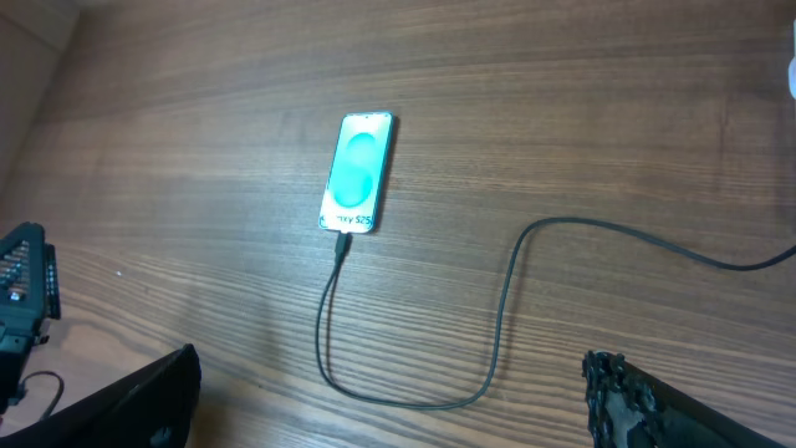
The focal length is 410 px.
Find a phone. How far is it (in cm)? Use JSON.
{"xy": [350, 205], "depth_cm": 45.5}
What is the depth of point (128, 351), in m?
0.522
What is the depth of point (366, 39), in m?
0.534
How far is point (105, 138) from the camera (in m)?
0.685
